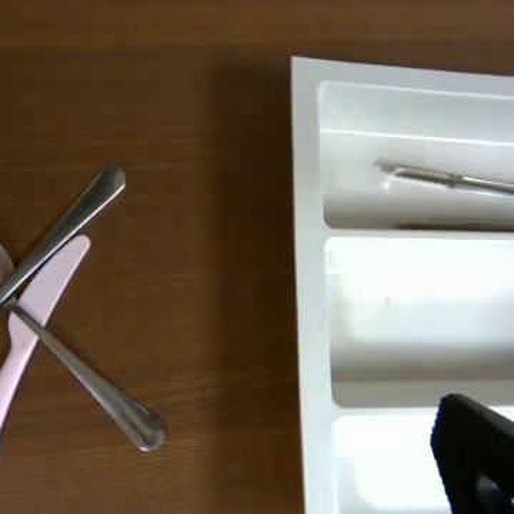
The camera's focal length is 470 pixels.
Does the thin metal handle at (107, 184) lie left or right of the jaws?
left
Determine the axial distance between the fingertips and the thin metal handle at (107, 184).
23.3 cm
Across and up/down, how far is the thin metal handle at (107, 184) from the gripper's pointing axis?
left 7.5 cm, down 2.2 cm
